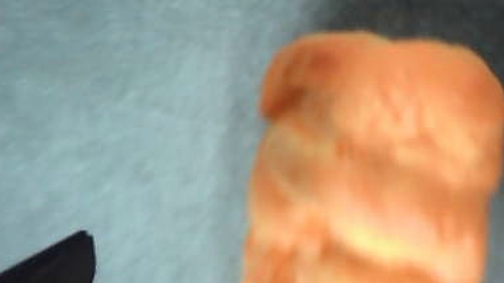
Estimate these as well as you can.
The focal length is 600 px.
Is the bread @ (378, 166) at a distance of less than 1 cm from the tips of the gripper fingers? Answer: no
